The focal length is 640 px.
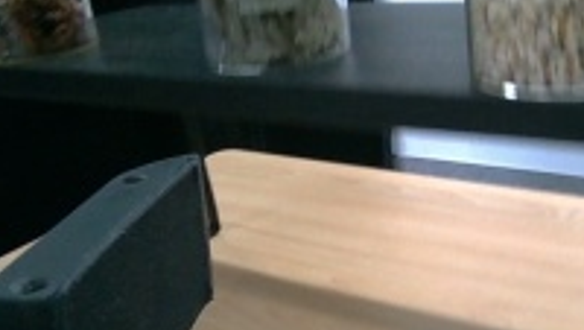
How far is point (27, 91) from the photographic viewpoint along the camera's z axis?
1.162 feet

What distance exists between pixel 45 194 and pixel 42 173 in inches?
1.79

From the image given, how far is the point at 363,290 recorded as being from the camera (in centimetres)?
49.6

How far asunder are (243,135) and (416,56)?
1.583m

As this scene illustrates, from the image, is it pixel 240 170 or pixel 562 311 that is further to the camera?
pixel 240 170

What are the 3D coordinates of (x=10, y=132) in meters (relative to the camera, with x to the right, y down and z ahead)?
(-0.562, -0.067, 1.429)

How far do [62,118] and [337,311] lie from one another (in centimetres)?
117.8

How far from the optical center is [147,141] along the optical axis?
1.693 metres

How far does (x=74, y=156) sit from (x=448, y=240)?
1.173 metres

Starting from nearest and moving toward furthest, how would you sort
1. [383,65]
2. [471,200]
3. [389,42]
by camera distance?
[383,65] < [389,42] < [471,200]

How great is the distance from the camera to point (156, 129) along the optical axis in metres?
1.709

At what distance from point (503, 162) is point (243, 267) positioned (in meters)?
1.460

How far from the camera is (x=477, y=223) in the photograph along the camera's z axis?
56.6 cm

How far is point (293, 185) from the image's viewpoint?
717mm

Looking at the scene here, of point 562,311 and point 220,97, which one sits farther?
point 562,311

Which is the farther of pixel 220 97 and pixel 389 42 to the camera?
pixel 389 42

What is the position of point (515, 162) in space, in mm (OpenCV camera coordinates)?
(674, -8, 1834)

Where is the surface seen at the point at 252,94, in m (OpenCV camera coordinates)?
(-0.014, -0.028, 0.257)

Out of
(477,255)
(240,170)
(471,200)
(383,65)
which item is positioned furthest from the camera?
(240,170)

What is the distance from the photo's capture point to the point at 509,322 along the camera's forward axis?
42.6cm

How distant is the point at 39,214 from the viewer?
1.498m

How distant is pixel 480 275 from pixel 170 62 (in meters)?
0.299

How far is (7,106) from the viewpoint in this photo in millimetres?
1418
